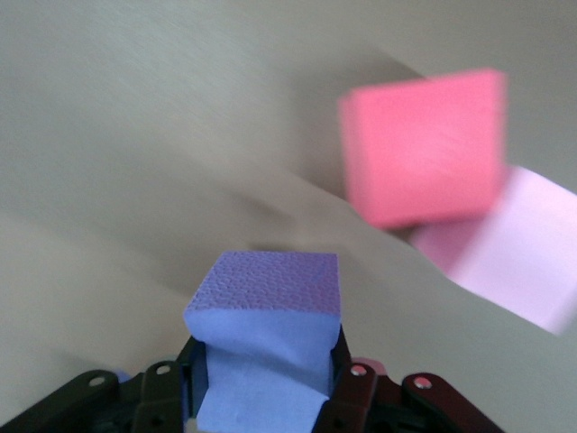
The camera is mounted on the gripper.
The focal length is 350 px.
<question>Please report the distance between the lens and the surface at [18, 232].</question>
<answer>22.6 cm</answer>
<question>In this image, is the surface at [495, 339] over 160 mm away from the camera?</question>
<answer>Yes</answer>
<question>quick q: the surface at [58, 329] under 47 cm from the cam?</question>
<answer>Yes</answer>
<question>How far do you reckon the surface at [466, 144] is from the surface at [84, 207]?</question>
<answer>22.2 cm</answer>
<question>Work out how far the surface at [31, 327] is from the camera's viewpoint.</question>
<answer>24.2 cm</answer>
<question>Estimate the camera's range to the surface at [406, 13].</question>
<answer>19.4 cm</answer>
